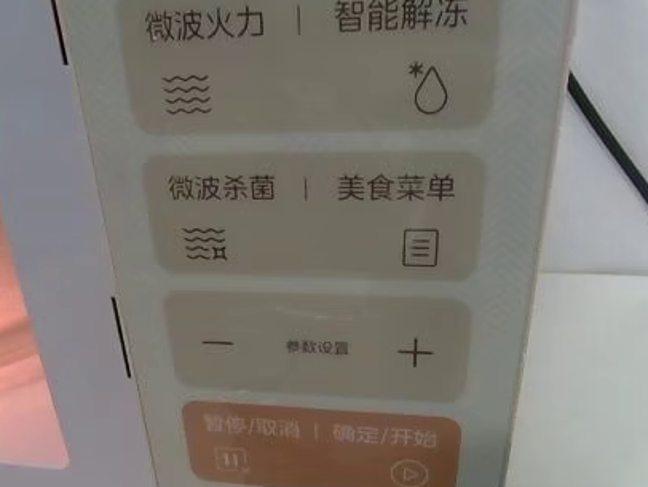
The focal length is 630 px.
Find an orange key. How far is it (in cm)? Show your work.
Position in the image: (320, 454)
Edge pixels: (187, 442), (459, 460)
Size in the image = √((459 − 187)² + (460 − 442)²) = 273 px
Physical size ≈ 5.9 cm
Distance from the camera = focal length × physical size / size in the image = 630 × 5.9 / 273 = 13.6 cm
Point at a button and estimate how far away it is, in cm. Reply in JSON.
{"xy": [244, 457], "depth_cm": 14.1}
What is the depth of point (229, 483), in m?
0.14
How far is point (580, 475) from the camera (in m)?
0.25
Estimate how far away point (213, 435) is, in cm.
13.9
